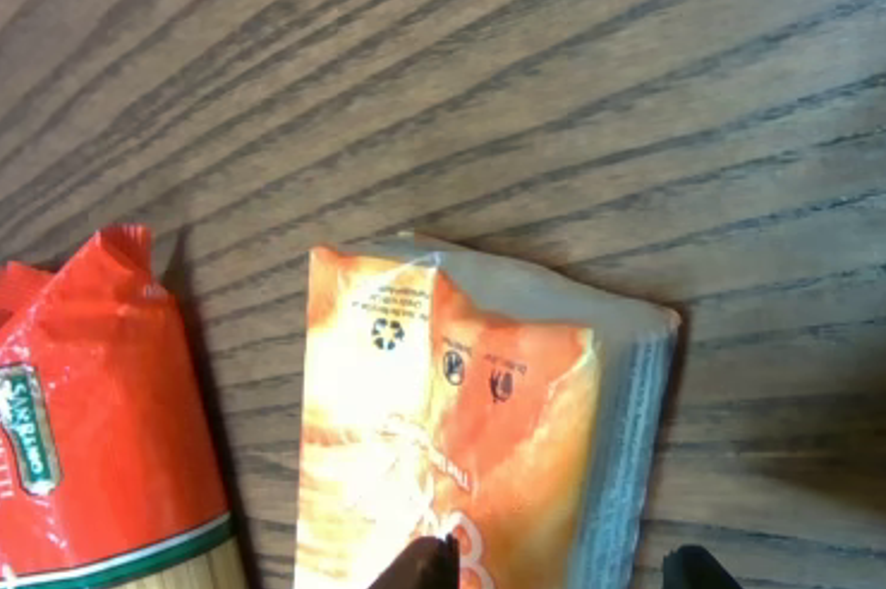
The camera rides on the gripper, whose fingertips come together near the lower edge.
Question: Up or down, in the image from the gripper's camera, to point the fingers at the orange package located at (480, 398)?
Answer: Up

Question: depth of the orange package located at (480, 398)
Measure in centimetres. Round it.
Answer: 10 cm

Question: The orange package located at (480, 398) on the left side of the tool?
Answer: Yes

